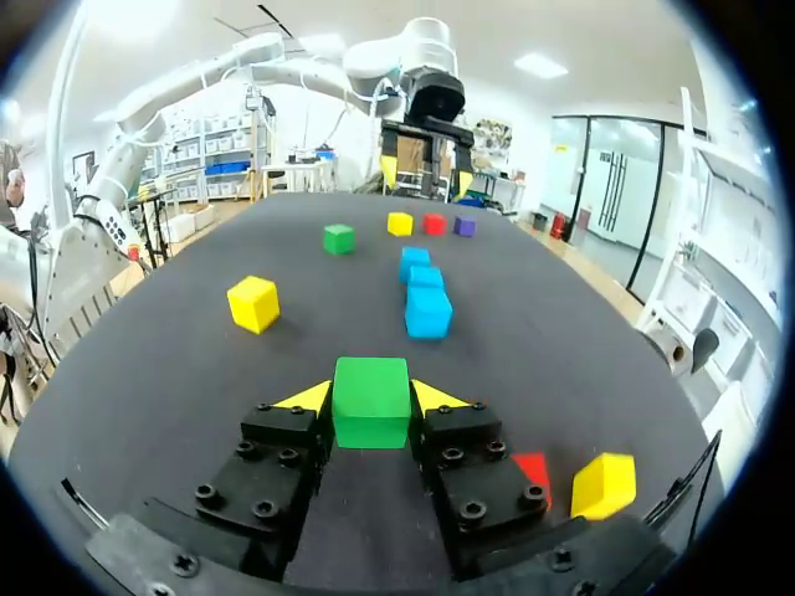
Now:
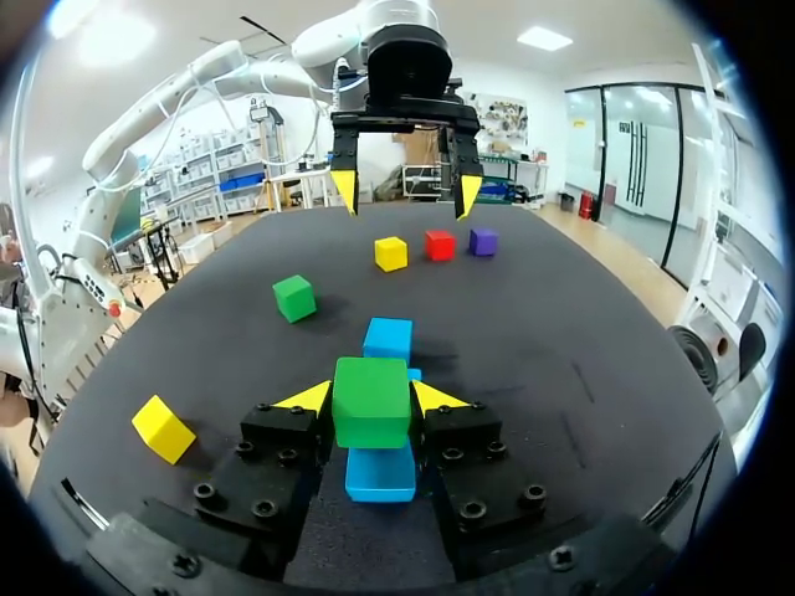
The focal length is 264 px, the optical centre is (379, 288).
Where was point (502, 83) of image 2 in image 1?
[492, 103]
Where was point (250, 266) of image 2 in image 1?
[283, 224]
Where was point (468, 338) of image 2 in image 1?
[459, 274]
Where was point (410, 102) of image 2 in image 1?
[432, 121]
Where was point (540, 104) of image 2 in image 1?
[526, 127]
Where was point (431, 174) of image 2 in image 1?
[412, 181]
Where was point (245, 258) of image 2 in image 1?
[275, 219]
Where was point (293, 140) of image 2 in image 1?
[282, 133]
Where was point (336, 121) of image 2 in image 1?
[384, 125]
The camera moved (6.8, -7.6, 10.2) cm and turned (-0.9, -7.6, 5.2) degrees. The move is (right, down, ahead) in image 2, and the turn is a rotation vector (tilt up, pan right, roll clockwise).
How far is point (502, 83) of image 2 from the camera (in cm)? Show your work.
In image 1: (492, 103)
Lens distortion: too large to triangulate
Depth by eye ≈ 308.3 cm
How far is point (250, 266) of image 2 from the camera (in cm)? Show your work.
In image 1: (283, 224)
Lens distortion: too large to triangulate
Depth by eye ≈ 35.6 cm
